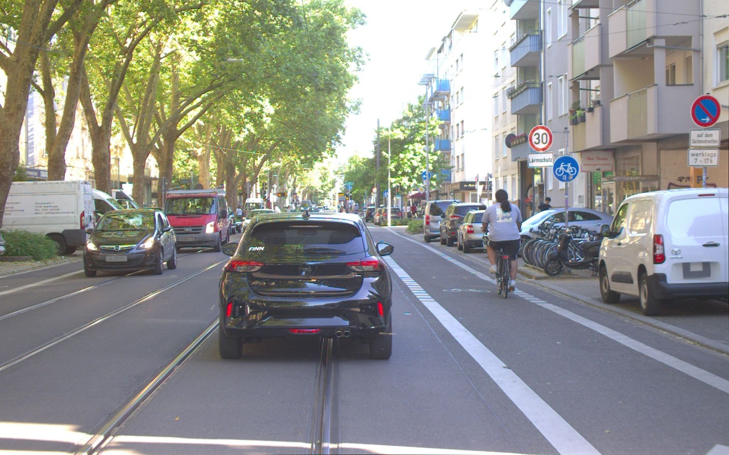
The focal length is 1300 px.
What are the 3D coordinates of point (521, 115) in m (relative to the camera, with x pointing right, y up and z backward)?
(9.65, 6.45, -78.55)

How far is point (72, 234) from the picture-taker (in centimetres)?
4244

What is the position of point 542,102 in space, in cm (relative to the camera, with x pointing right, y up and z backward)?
(956, 631, -6882)

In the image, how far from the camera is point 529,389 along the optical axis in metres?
11.0

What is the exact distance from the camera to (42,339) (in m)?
14.7

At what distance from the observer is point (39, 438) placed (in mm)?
8492

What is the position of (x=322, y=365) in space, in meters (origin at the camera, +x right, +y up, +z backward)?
(-0.38, -1.34, -12.34)

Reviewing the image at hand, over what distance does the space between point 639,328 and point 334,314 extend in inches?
246

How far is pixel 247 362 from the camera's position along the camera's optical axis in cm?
1231

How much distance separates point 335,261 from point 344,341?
82cm

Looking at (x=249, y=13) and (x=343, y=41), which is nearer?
(x=249, y=13)

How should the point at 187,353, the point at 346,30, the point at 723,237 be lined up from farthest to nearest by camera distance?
the point at 346,30 → the point at 723,237 → the point at 187,353

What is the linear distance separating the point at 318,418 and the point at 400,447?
4.24ft

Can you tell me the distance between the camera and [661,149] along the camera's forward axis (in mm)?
44057

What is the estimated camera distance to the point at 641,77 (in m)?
42.6

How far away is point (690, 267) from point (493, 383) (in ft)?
24.4

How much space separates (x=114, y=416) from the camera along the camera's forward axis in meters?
9.37

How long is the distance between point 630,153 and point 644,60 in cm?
707

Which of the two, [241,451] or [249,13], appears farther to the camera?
[249,13]

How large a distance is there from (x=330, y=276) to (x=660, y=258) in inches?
303

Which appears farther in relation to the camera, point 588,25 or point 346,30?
point 346,30

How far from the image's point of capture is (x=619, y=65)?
44898 mm

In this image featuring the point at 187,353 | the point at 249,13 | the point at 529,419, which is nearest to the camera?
the point at 529,419
